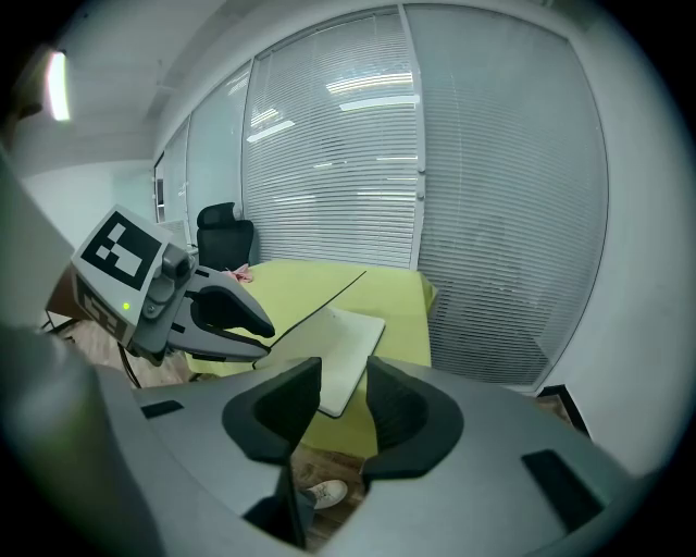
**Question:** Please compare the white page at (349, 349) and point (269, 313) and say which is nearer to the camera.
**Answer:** the white page at (349, 349)

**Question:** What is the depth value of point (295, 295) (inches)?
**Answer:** 17.8 in

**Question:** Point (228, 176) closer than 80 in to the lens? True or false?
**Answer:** true

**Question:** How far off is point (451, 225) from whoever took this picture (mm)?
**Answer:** 587 mm

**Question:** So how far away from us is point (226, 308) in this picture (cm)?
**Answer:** 16.4 cm

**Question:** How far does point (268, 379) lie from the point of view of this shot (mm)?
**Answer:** 61 mm

